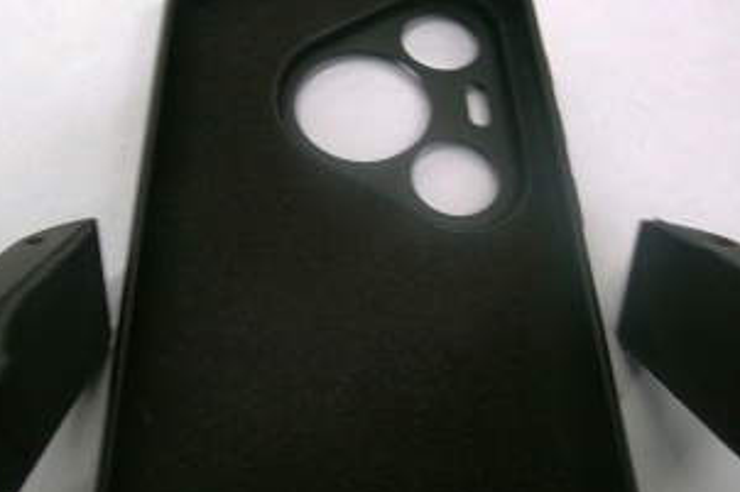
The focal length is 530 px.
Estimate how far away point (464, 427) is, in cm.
8.9
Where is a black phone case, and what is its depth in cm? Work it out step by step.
Pixel: (363, 270)
Opposite edges: (133, 238), (584, 238)
Size in the image = 584 - 133 = 451 px
Real size ≈ 8.5 cm
Depth = focal length · real size / size in the image = 530 · 8.5 / 451 = 10.0 cm
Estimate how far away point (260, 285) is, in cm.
9.9
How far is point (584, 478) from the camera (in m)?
0.086
